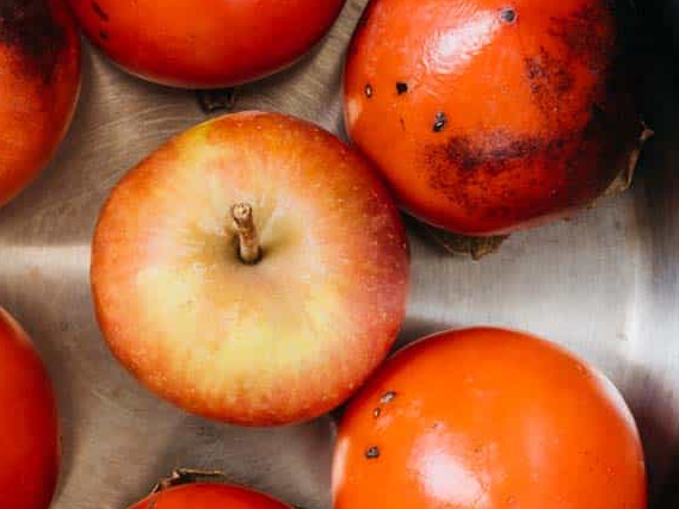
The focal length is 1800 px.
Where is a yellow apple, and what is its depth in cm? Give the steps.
Pixel: (252, 268)
Edges: (91, 277), (408, 265)
Apparent size = √((408 - 91)² + (277 - 265)²) = 317 px
True size ≈ 6.7 cm
Distance from the camera = focal length × true size / apparent size = 1800 × 6.7 / 317 = 38.0 cm
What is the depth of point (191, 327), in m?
0.374
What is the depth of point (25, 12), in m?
0.400
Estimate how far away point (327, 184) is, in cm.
38.2
